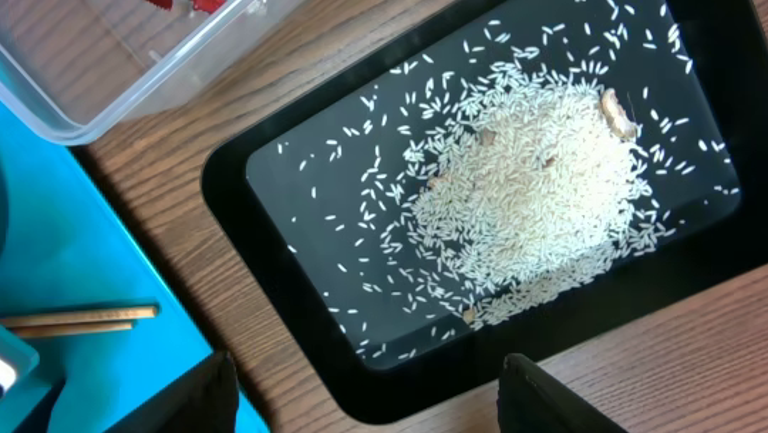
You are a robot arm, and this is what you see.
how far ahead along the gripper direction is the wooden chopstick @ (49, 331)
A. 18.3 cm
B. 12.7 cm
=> A
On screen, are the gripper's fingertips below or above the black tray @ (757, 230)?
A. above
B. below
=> B
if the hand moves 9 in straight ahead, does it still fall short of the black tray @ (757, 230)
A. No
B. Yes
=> A
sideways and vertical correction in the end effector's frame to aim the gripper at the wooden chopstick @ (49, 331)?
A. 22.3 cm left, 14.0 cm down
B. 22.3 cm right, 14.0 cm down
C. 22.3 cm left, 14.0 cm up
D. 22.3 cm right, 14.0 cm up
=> A
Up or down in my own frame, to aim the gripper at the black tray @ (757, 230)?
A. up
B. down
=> B
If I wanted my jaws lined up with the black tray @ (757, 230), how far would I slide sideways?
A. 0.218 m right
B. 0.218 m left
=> A
